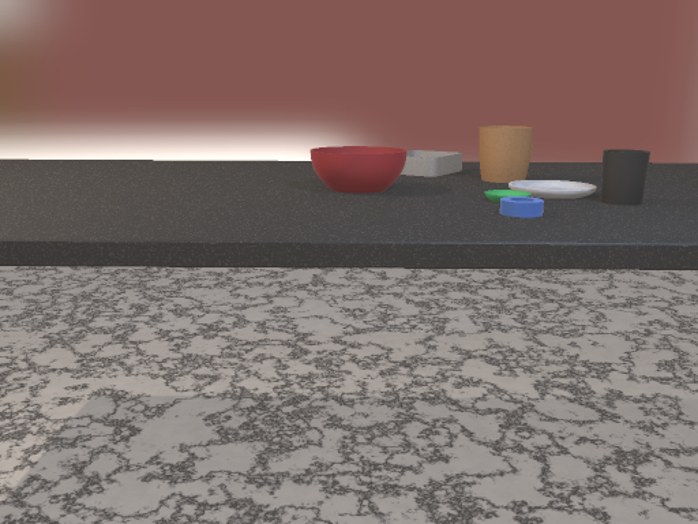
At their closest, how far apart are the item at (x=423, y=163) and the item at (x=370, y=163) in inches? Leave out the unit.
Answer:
5.8
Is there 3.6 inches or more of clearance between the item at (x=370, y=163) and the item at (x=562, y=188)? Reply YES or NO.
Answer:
YES
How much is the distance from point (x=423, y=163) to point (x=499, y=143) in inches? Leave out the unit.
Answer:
6.4
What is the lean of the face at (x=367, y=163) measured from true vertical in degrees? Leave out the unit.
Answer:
9
